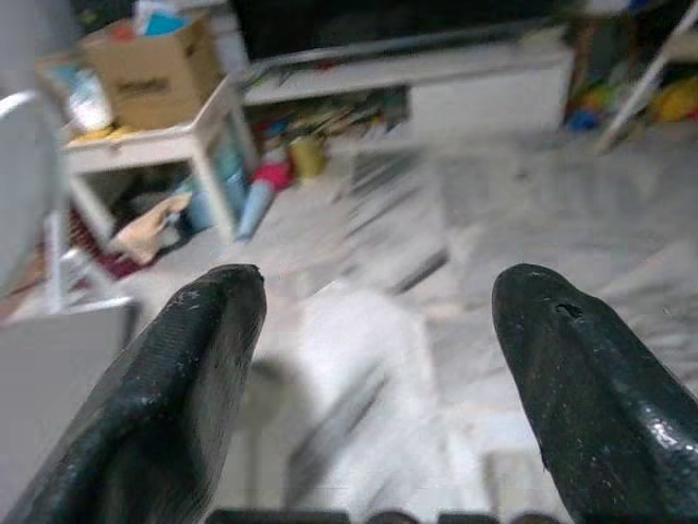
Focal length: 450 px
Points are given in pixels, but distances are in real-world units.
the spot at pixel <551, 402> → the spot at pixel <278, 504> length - 87.0 centimetres
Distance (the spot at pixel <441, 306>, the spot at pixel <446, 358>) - 15.8 centimetres
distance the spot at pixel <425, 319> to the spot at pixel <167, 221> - 85.8 centimetres
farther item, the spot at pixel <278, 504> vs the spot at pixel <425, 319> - The spot at pixel <425, 319>
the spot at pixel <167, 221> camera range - 139.5 centimetres
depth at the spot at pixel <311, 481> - 84.0 centimetres
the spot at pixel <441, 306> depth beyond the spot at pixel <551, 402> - 104.0 centimetres
